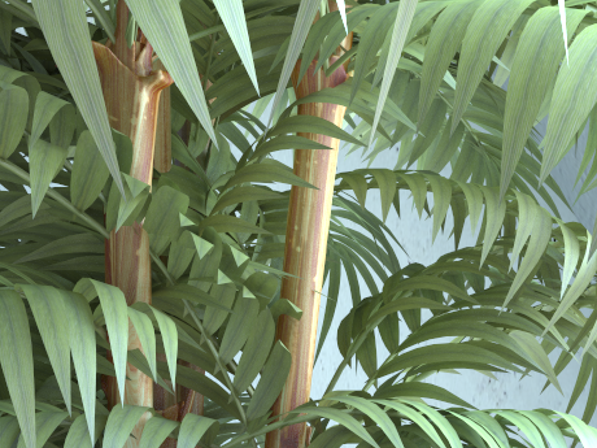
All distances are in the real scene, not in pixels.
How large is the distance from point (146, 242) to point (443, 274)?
0.88 ft

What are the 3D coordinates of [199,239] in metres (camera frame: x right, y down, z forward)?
(-0.05, 0.01, 0.56)

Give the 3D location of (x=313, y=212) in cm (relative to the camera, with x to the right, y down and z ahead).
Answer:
(1, -1, 65)

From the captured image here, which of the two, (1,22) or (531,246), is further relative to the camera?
(531,246)

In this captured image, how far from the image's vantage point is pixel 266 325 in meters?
0.62

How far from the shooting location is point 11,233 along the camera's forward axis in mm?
667

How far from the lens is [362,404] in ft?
1.95

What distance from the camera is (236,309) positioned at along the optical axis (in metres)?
0.64

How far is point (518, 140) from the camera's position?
1.12 ft

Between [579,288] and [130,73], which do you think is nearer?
[130,73]

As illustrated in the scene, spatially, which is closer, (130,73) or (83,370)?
(83,370)

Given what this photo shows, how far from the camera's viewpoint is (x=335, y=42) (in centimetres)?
45

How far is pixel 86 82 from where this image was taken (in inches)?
9.7

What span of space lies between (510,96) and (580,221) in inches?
69.7

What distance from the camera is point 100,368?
1.99 ft

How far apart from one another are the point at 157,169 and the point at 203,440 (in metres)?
0.16

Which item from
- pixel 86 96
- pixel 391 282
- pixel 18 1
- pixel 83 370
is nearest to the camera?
pixel 86 96

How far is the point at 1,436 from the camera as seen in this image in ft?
1.77

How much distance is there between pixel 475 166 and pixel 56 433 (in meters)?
0.39

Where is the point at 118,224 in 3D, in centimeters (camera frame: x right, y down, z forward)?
(-8, 0, 53)

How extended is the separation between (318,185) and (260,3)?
4.3 inches

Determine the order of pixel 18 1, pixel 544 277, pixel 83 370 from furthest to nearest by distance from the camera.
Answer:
pixel 544 277
pixel 18 1
pixel 83 370
